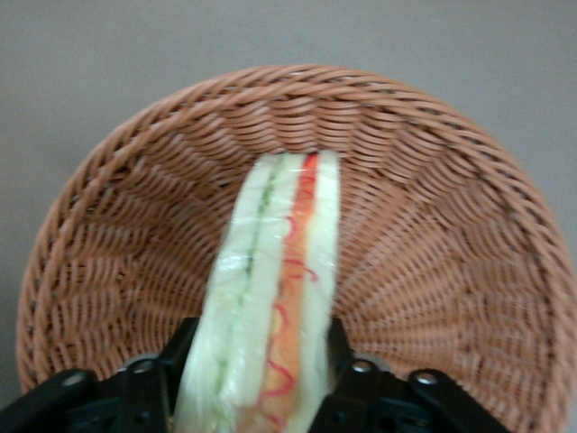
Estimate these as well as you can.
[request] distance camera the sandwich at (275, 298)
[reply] 13.1 centimeters
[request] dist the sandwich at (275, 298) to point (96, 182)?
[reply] 10.8 centimeters
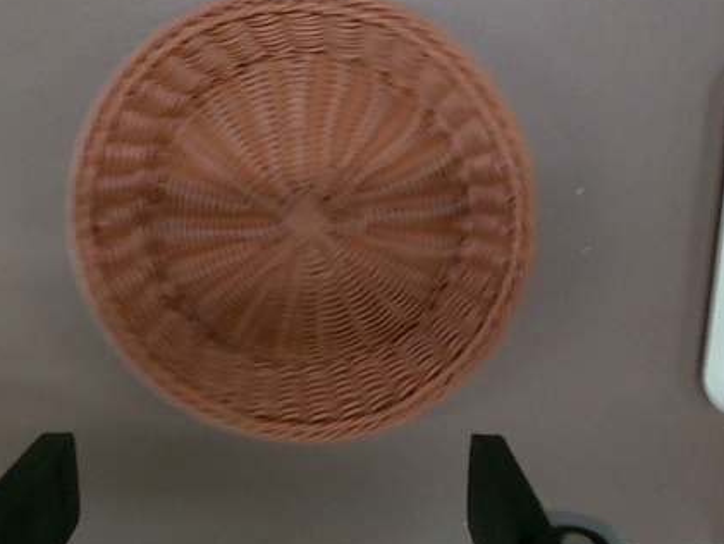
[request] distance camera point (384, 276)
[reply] 47.3 centimeters
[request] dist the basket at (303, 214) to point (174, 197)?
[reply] 9.0 centimeters
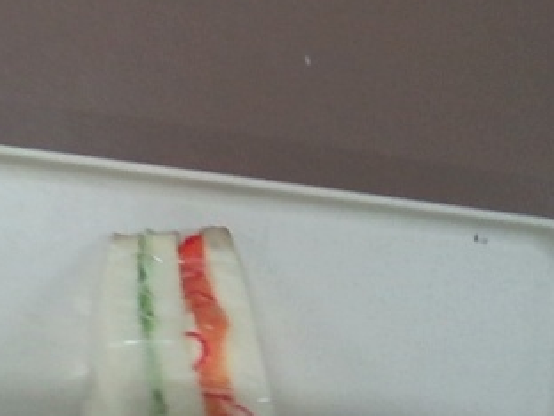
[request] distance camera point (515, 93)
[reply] 31.4 centimeters
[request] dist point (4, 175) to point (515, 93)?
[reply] 21.4 centimeters
